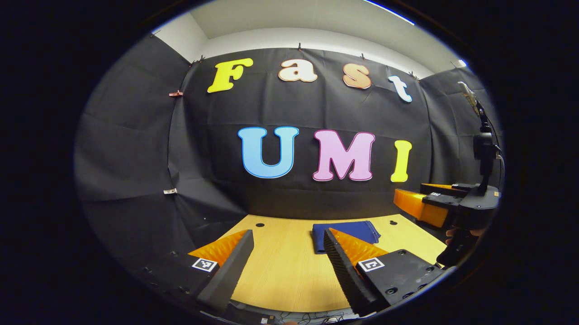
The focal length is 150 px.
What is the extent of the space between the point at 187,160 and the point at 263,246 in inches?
28.28

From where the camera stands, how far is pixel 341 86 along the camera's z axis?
726mm

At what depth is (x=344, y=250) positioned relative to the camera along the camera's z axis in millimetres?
95

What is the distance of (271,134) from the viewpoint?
777 millimetres

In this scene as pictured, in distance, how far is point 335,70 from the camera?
0.72 metres

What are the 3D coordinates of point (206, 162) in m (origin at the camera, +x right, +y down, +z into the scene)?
(-0.514, -0.016, 0.808)

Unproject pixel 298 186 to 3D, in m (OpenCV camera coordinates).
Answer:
(0.054, 0.137, 0.809)

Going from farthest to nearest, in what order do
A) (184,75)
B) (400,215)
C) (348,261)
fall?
(400,215), (184,75), (348,261)

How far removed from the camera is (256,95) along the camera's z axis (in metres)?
0.76

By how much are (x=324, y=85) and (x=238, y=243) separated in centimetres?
91.9

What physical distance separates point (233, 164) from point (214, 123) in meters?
0.32

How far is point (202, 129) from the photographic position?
30.33 inches

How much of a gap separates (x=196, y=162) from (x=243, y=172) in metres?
0.33

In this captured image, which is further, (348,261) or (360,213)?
(360,213)

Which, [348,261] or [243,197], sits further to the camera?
[243,197]

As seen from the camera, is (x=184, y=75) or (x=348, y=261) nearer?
(x=348, y=261)

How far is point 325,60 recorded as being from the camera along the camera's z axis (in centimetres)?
71.7

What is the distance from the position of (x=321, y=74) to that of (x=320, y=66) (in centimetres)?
9.2

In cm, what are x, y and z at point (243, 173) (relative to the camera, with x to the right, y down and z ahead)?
(-26.7, 5.4, 81.4)

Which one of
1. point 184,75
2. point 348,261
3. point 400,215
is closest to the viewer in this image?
point 348,261

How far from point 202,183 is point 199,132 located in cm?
37.2

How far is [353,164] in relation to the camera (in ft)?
2.50

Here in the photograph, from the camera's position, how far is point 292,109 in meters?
0.76
